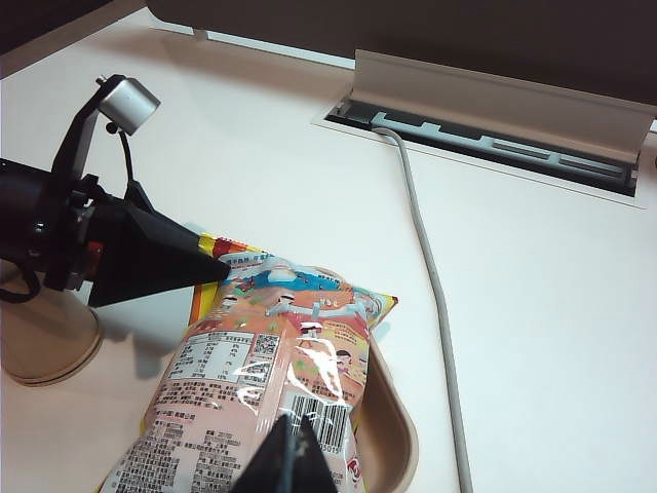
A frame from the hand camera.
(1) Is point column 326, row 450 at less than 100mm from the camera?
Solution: no
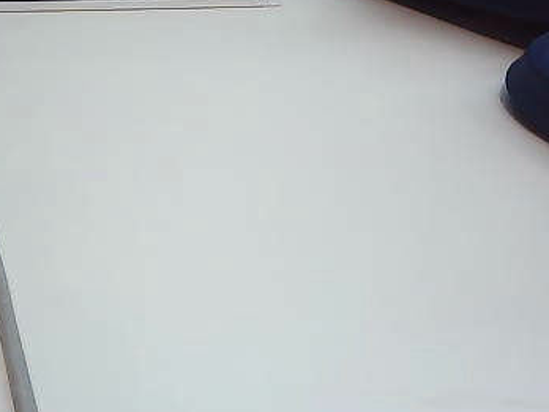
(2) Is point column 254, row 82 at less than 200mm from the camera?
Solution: no
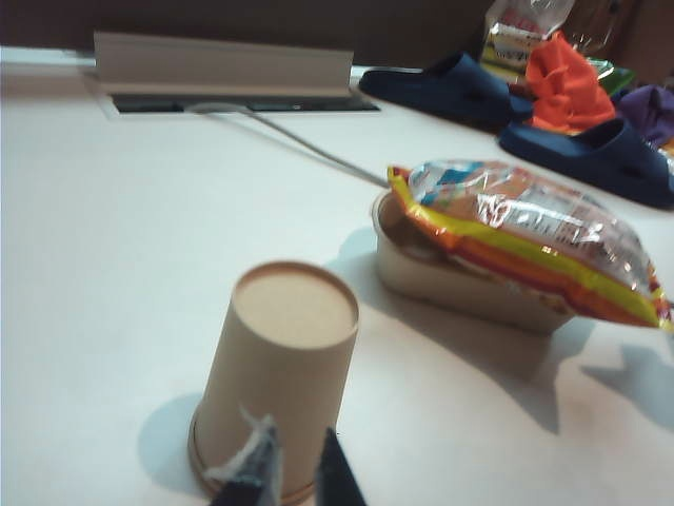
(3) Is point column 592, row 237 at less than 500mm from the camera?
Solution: yes
